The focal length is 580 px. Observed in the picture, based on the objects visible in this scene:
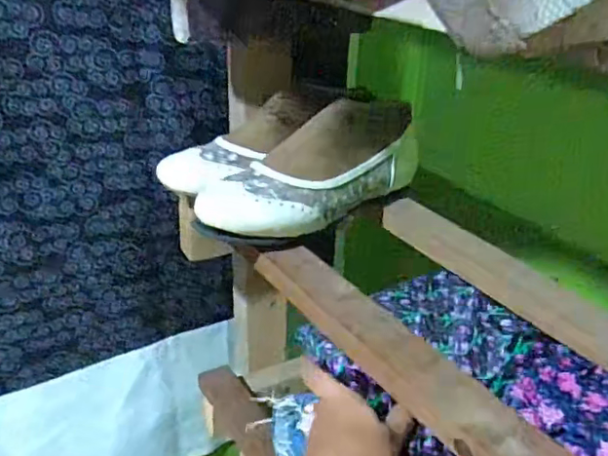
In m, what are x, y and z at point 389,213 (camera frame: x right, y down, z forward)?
(0.080, -0.013, 0.547)

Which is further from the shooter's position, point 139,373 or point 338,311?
point 139,373

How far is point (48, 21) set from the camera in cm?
51.8

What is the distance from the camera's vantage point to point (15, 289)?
0.602 meters

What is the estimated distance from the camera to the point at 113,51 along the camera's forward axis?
56.0 cm

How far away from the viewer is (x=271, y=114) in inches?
21.49

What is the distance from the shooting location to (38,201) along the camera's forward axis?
0.583m

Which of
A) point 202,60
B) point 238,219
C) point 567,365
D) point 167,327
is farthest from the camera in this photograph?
point 167,327

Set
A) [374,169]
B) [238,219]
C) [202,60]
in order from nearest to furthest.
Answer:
[238,219]
[374,169]
[202,60]

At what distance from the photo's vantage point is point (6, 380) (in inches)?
25.10

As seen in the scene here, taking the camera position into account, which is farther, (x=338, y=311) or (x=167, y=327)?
(x=167, y=327)

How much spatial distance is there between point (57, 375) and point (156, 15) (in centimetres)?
41.6

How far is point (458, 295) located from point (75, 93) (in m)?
0.403

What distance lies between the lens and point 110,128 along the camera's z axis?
593 millimetres

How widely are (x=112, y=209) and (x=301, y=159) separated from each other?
260 mm

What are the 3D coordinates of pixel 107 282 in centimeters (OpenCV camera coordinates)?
(-22.3, 6.2, 66.2)

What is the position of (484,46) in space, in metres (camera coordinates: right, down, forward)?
(0.059, -0.059, 0.189)

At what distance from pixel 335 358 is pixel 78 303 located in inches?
13.87

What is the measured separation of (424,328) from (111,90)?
0.376 meters

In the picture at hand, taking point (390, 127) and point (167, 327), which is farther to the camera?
point (167, 327)

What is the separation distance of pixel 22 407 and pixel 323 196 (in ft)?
1.465

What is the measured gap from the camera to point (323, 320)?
403 mm

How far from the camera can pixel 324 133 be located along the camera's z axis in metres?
0.482
